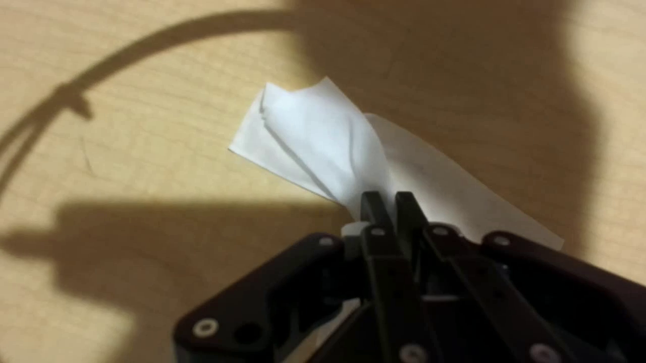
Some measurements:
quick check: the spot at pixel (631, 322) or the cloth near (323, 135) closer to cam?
spot at pixel (631, 322)
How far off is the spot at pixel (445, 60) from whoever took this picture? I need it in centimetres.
18.8
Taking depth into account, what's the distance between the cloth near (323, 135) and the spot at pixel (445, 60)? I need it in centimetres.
7.5
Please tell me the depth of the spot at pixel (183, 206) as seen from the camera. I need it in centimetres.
18.0
